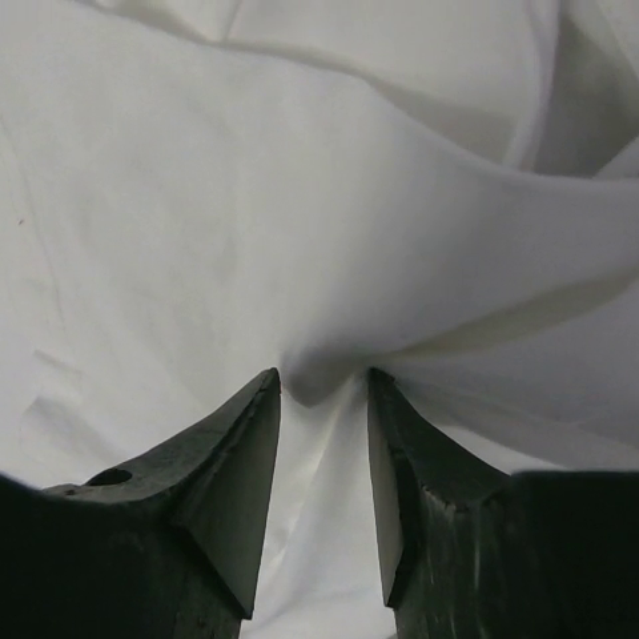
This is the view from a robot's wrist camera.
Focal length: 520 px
The horizontal offset in the image from the tool tip to the white cloth at pixel x=218, y=192 is 28 mm left.
The approach-axis offset between the TCP and the white cloth at pixel x=218, y=192 is 34 mm.
